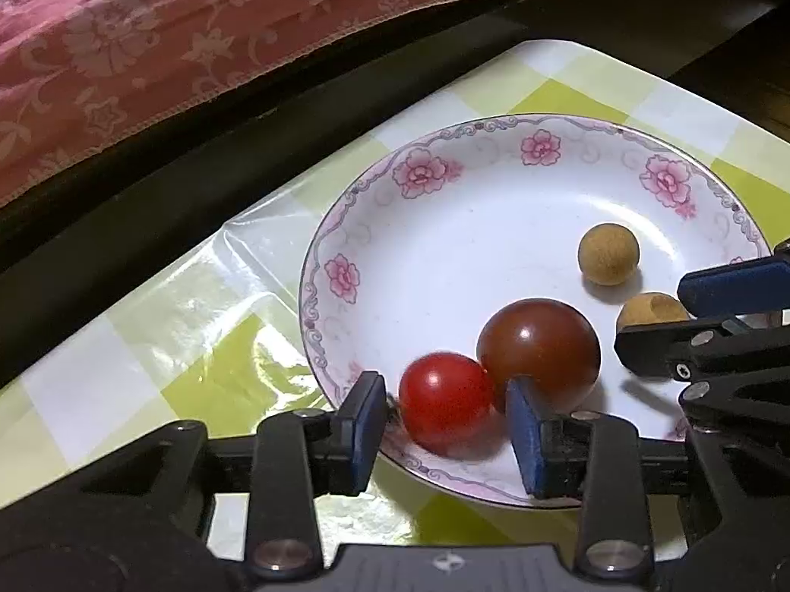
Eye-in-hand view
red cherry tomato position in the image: 445,397
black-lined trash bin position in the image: No black-lined trash bin in view
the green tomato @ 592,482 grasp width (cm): No green tomato visible
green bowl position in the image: Green bowl not found
